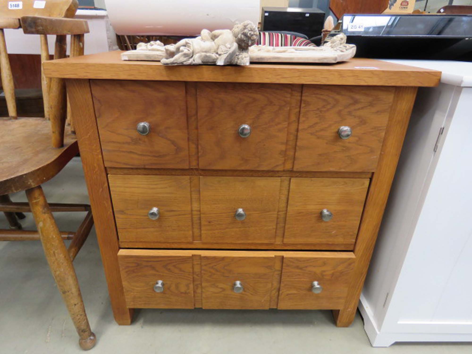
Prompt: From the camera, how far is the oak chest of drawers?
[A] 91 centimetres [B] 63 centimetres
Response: A

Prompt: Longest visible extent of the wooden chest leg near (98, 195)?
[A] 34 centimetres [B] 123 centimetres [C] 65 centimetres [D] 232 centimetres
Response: C

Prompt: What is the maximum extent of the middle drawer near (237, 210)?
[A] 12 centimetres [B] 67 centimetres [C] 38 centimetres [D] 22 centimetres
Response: B

